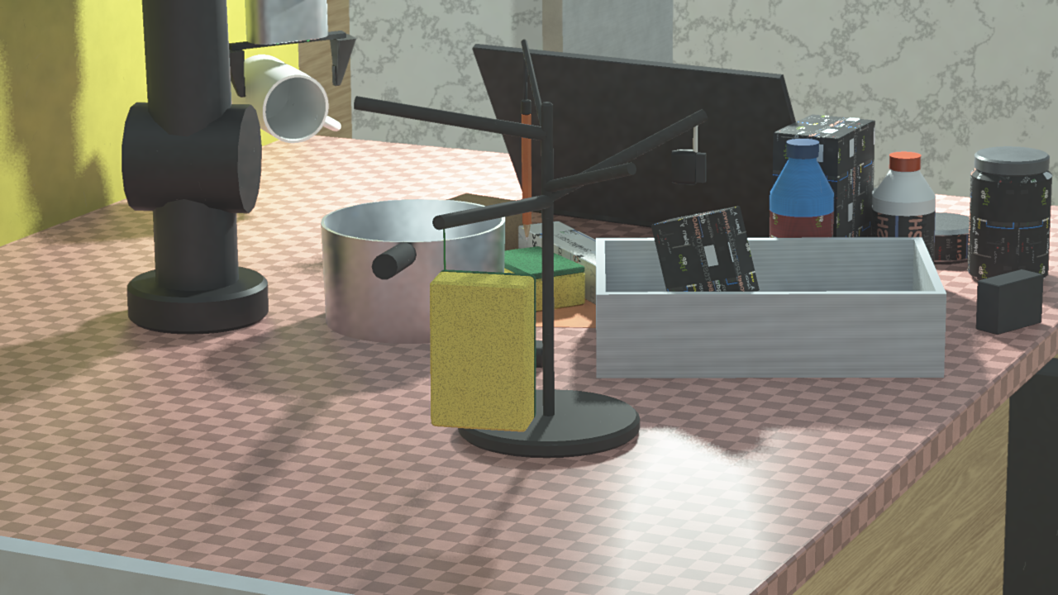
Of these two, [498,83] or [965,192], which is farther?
[965,192]

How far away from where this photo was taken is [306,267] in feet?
9.843

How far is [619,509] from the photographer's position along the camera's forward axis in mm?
2285

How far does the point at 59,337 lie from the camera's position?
9.052 ft

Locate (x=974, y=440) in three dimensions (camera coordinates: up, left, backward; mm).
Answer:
(-261, -811, -5511)

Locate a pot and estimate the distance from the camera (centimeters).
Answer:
(407, 292), 271.6 centimeters

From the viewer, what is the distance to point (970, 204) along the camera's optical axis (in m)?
2.917

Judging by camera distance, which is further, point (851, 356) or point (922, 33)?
point (922, 33)

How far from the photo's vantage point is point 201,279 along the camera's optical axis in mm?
2778

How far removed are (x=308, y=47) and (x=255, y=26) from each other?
1.898m

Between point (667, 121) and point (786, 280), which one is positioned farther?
point (667, 121)

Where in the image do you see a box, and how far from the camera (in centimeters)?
(1009, 302), 274.5 centimeters

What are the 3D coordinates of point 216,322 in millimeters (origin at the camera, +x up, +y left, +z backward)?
(-23, 286, -2763)

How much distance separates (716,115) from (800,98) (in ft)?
9.338

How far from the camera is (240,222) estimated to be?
3.184 metres

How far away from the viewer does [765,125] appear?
116.67 inches

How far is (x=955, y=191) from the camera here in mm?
5969

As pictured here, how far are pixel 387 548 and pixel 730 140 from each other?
0.917m
